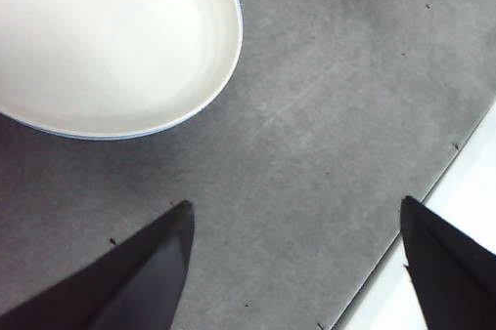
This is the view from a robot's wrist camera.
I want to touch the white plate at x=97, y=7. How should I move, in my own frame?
left 14.0 cm, then up 2.7 cm, then forward 20.7 cm
